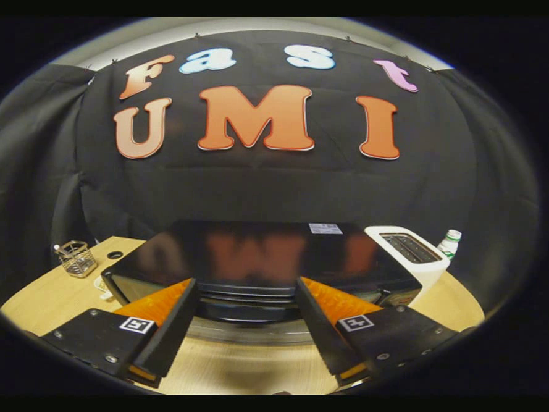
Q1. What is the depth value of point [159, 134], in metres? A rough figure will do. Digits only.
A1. 0.58

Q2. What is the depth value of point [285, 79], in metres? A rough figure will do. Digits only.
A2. 0.51

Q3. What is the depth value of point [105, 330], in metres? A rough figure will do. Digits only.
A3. 0.05

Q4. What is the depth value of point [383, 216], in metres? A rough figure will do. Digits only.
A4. 0.61

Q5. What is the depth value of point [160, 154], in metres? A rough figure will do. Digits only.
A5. 0.60

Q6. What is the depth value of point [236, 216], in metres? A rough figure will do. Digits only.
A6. 0.64

